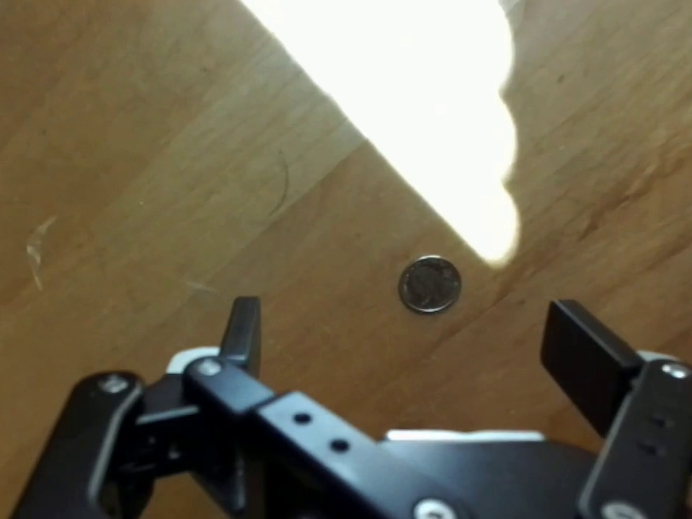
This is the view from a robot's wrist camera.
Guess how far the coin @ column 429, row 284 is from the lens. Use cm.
Close to 21.0 cm.
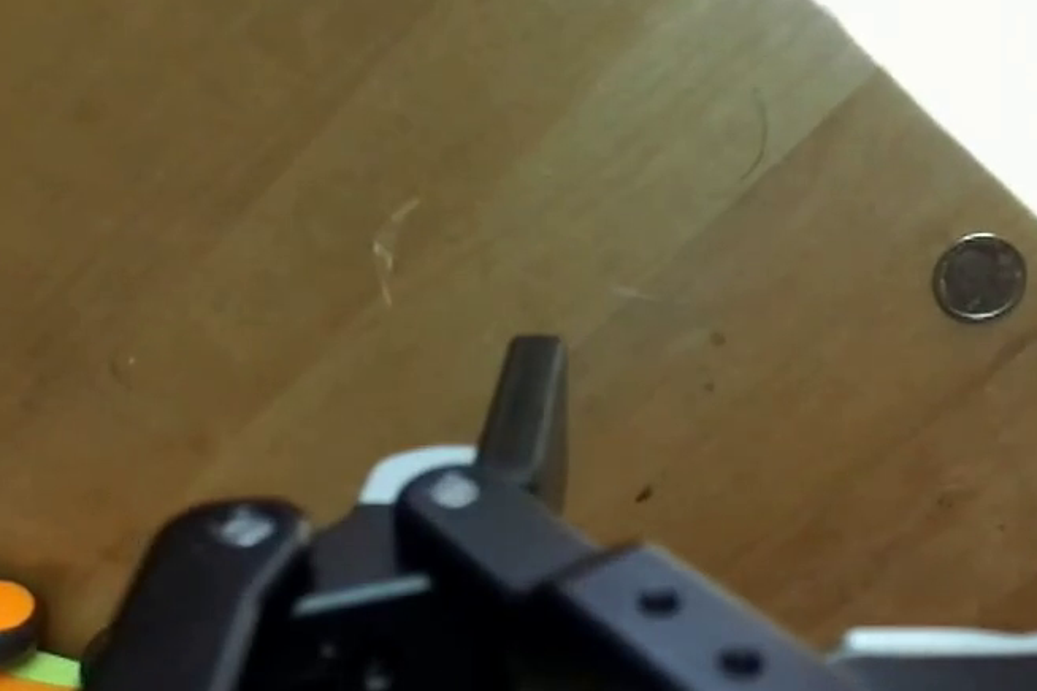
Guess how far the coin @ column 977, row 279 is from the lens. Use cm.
Close to 30.9 cm.
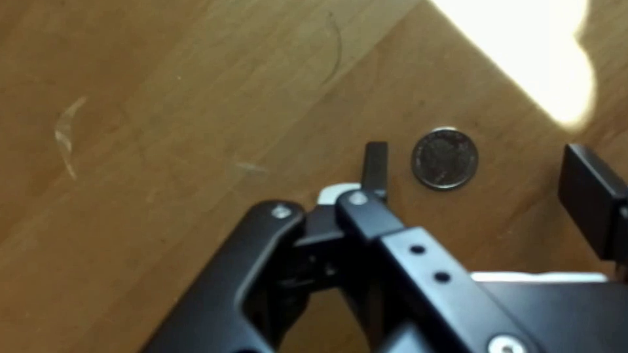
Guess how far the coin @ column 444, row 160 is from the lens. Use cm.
Close to 17.6 cm.
